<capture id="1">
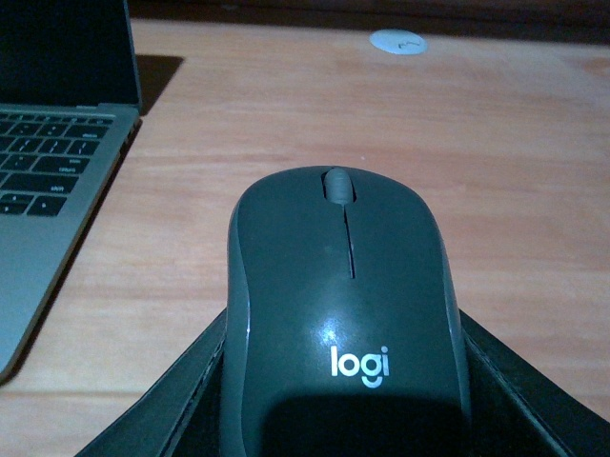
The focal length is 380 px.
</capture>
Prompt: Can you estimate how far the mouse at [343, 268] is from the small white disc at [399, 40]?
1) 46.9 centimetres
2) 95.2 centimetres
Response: 1

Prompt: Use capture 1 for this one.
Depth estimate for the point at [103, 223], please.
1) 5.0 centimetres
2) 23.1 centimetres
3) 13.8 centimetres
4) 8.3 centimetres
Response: 2

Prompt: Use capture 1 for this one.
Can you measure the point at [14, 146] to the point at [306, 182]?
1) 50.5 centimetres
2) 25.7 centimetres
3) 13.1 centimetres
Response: 2

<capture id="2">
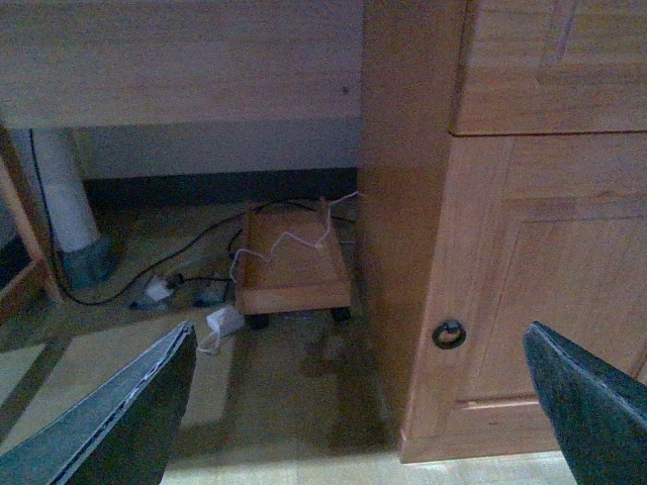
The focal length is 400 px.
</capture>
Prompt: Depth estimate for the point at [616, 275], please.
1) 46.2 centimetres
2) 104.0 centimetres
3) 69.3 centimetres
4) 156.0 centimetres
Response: 1

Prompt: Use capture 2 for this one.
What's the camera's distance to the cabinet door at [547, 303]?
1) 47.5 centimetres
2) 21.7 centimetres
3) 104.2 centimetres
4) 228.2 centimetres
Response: 1

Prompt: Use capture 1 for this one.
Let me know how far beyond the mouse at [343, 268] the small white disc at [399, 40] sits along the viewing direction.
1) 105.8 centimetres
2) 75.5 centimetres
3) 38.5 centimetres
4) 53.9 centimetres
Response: 3

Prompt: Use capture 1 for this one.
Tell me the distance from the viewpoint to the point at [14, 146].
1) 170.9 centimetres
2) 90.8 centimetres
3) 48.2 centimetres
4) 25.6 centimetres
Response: 4

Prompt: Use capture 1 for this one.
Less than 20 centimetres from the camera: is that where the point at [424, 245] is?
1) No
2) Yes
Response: 2

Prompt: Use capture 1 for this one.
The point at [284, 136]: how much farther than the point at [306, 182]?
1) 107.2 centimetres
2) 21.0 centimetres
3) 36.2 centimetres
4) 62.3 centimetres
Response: 2

